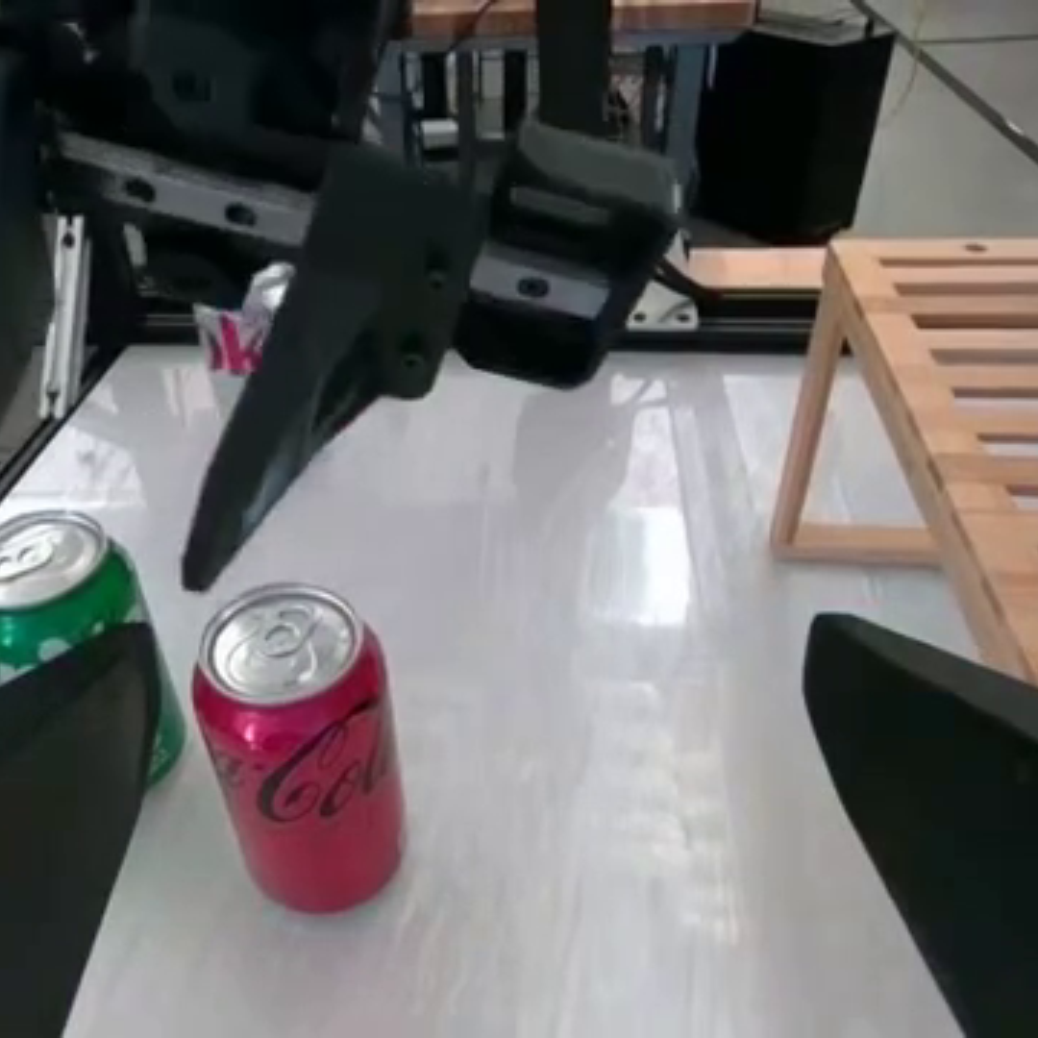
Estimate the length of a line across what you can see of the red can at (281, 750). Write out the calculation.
Actual size ~ 6.1 cm
Edges: (211, 760), (394, 736)
Apparent size = sqrt((394 - 211)**2 + (760 - 736)**2) = 185 px
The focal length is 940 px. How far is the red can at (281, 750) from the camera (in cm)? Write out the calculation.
Distance from the camera = focal length * actual size / apparent size = 940 * 6.1 / 185 = 31.0 cm
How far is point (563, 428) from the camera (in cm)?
62.6
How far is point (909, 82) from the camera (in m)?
3.61
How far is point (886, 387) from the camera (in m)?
0.33
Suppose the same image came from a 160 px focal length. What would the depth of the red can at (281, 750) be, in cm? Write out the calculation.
Distance from the camera = focal length * actual size / apparent size = 160 * 6.1 / 185 = 5.3 cm
